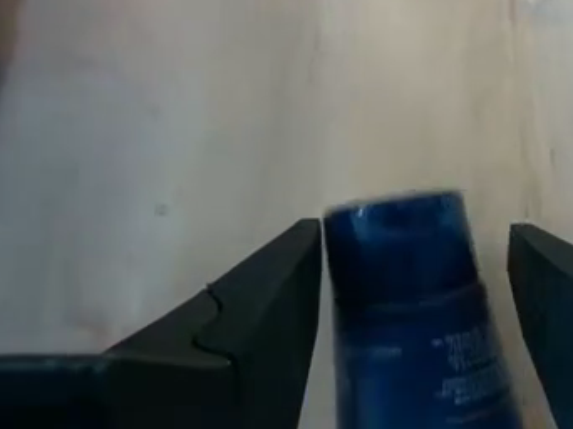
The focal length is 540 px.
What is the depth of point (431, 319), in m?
0.10
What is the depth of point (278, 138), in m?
0.13
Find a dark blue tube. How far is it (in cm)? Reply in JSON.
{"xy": [402, 304], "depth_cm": 9.6}
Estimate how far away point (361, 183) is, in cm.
13.0
